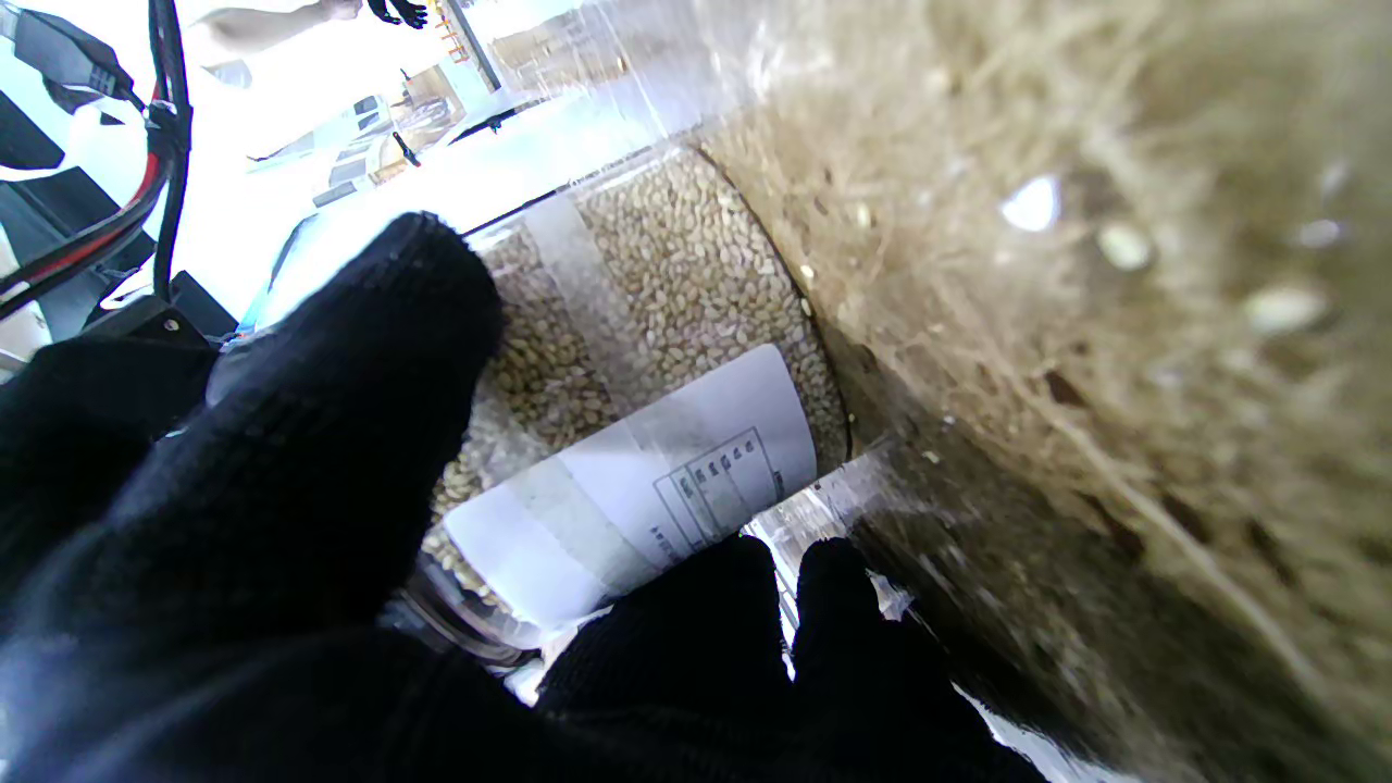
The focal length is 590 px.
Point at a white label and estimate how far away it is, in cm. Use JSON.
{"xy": [572, 534], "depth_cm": 9.6}
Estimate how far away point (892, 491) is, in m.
0.112
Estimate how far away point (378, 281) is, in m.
0.070
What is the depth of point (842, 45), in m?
0.060
